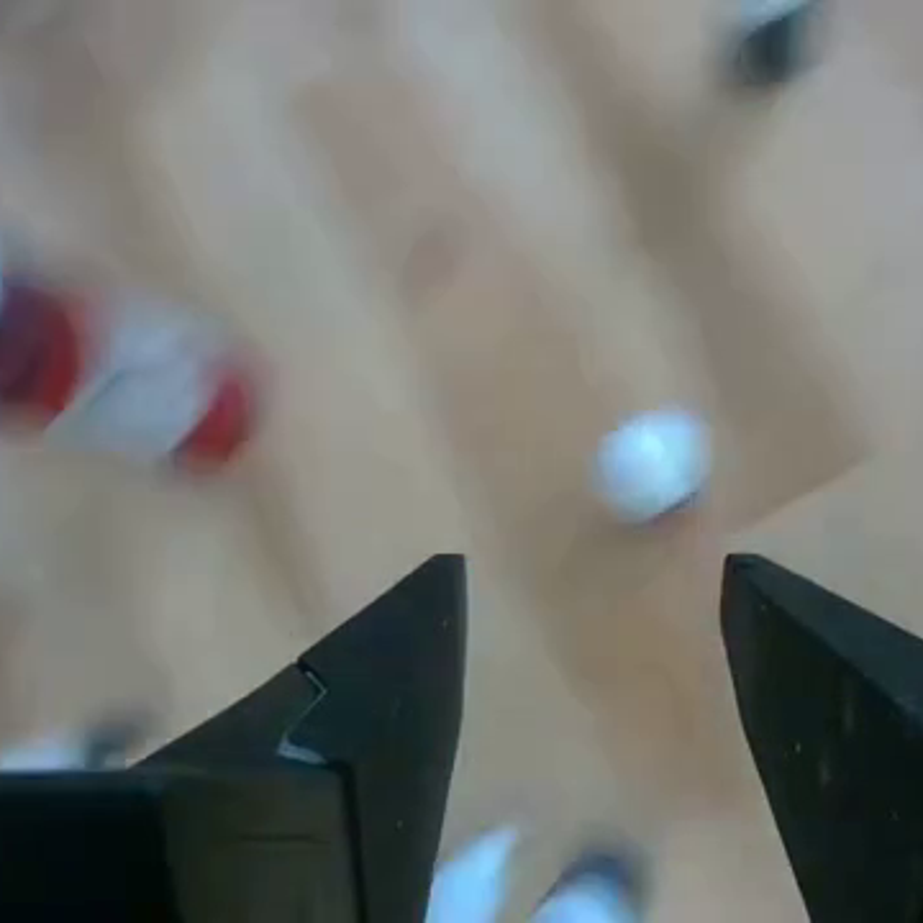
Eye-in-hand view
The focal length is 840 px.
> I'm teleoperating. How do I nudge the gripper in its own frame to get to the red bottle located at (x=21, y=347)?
left: 10.3 centimetres, up: 2.2 centimetres, forward: 5.3 centimetres
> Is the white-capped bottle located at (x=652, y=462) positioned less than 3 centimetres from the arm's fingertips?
no
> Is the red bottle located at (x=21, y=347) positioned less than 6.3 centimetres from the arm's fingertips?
no
